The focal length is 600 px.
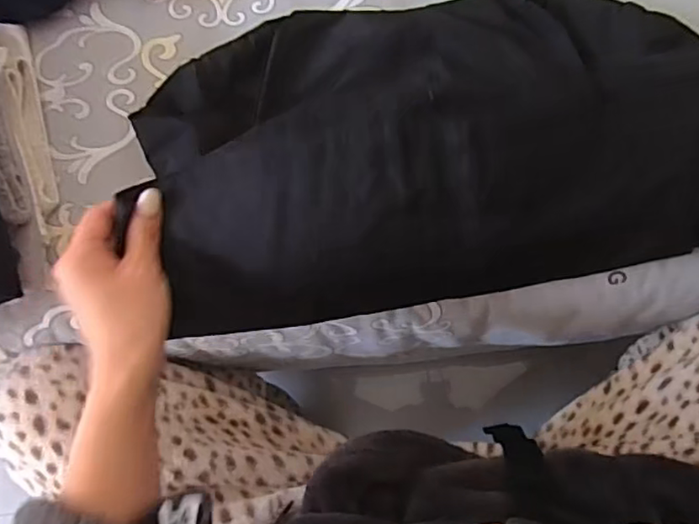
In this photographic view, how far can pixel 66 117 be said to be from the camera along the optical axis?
596 millimetres

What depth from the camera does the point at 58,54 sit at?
617 millimetres

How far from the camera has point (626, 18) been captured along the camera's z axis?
0.501 metres

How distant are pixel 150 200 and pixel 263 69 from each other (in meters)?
0.181

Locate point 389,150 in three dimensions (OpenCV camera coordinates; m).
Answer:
(0.028, -0.071, 0.375)

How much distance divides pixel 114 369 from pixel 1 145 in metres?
0.280

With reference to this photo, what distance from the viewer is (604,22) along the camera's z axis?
0.510 meters

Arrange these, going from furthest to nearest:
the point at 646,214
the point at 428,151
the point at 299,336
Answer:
the point at 299,336, the point at 646,214, the point at 428,151

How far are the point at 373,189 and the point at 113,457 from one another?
0.227 m

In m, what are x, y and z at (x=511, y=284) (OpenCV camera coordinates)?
(0.133, 0.017, 0.471)

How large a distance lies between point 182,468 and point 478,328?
0.285 meters

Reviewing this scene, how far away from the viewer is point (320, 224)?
0.389 meters

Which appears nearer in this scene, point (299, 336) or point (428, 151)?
point (428, 151)

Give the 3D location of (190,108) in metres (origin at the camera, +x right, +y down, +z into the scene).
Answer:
(-0.136, -0.137, 0.539)

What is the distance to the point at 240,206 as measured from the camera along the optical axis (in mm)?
411

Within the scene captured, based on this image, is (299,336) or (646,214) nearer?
(646,214)

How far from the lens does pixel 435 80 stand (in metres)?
0.514

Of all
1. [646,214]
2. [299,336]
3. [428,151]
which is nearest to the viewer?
[428,151]

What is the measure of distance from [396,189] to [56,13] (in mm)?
454

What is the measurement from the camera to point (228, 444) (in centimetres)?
55.6

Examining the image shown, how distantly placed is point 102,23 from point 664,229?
562 millimetres

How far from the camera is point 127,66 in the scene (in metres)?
0.601
